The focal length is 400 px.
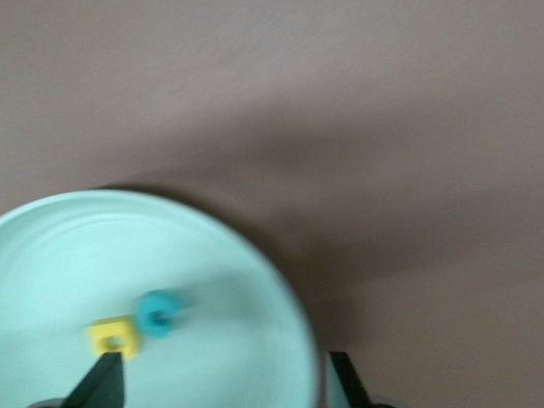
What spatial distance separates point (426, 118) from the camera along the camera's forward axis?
0.188 m

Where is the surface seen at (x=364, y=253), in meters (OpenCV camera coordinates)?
(0.047, 0.025, 0.205)

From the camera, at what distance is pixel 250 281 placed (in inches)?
7.75

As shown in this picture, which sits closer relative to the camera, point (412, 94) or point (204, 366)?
point (412, 94)

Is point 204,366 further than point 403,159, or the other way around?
point 204,366

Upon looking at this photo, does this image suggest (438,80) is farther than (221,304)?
No

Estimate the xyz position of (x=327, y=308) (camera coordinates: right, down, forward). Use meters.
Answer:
(0.029, 0.055, 0.212)

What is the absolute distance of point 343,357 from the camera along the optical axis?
0.477 feet

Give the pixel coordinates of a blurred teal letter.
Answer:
(160, 313)

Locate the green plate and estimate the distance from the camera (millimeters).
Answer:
[9,271], 197 millimeters

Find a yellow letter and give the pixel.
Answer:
(113, 336)

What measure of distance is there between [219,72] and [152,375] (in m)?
0.164

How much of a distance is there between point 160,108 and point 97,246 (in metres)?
0.076

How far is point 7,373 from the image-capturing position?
0.211 m

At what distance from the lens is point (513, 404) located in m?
0.226

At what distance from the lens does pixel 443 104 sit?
0.187 metres

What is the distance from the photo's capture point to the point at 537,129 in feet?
0.620

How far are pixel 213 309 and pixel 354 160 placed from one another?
0.103m

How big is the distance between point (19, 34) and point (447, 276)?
238mm

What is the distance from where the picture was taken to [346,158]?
193 millimetres
